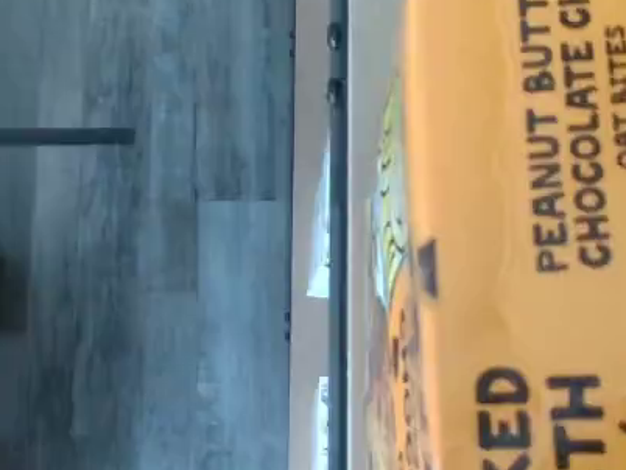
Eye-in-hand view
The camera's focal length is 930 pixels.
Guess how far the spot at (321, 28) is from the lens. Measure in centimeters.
99.8cm.
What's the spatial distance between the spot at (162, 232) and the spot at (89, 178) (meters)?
0.098m.
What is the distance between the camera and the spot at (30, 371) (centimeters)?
97.1cm.
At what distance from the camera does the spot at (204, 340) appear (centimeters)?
98.7cm.
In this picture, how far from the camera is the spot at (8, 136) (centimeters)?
102.5cm.
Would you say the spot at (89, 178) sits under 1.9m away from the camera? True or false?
True.
